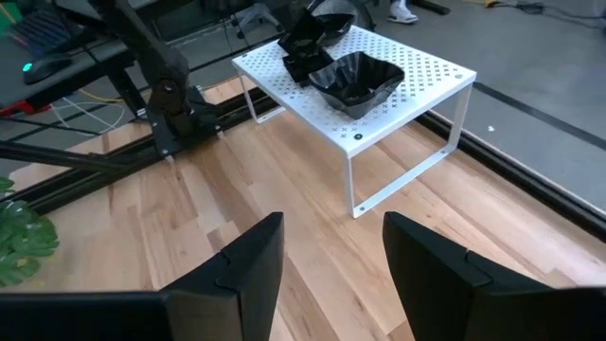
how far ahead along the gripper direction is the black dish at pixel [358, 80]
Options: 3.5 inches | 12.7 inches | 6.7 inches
12.7 inches
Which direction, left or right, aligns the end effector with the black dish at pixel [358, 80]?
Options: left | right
right
